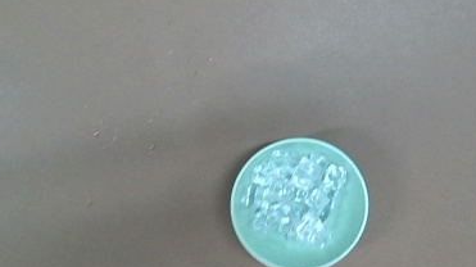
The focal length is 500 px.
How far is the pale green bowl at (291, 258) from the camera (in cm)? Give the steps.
Actual size ~ 13.6 cm
Opposite edges: (231, 205), (367, 205)
Size in pixels = 367 - 231 = 136 px
Depth = focal length * actual size / size in pixels = 500 * 13.6 / 136 = 50.0 cm
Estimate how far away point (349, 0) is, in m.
0.518
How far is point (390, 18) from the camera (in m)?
0.520
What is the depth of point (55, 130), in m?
0.528
